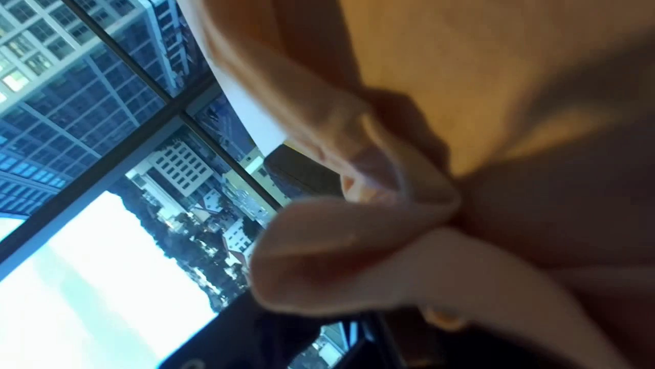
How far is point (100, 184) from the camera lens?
1401 millimetres

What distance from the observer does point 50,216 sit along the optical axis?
4.317 ft

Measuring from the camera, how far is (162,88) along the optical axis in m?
1.60

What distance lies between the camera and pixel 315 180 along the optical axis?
322 mm
